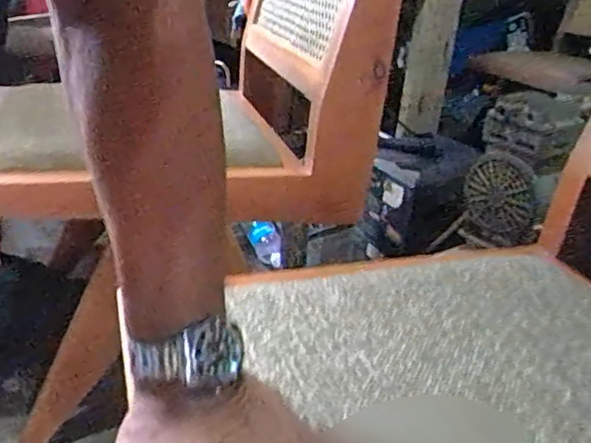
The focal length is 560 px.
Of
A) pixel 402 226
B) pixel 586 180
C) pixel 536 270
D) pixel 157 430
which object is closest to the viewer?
pixel 157 430

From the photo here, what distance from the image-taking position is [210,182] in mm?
320

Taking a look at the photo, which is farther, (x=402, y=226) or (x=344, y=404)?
(x=402, y=226)

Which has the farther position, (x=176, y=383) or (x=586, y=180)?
(x=586, y=180)

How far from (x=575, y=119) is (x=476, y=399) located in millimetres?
541

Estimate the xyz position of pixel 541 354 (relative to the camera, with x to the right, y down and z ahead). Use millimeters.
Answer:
(185, 100, 419)

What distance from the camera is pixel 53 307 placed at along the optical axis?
3.794 ft

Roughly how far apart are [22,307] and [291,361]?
955 mm

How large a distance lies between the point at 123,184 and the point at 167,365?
10.6cm

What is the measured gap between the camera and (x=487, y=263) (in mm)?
548

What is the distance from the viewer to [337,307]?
17.78 inches

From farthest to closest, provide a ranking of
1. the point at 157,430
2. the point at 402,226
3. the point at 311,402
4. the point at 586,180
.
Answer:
the point at 402,226 > the point at 586,180 > the point at 311,402 > the point at 157,430

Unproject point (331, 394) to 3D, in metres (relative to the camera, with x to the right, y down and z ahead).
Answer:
(0.024, 0.114, 0.366)

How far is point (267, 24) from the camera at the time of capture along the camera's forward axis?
994 mm

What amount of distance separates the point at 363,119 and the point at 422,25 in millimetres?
717

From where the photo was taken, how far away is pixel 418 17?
4.728 feet

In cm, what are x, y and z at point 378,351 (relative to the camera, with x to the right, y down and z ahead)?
(6.1, 9.5, 40.6)

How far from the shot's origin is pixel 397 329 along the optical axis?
0.430 meters

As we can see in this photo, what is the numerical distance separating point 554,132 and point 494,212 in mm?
150

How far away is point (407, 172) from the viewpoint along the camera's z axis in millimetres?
1258

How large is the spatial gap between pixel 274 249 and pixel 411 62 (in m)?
0.609

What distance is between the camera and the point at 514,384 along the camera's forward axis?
1.259 ft

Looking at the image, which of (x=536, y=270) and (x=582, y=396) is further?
(x=536, y=270)
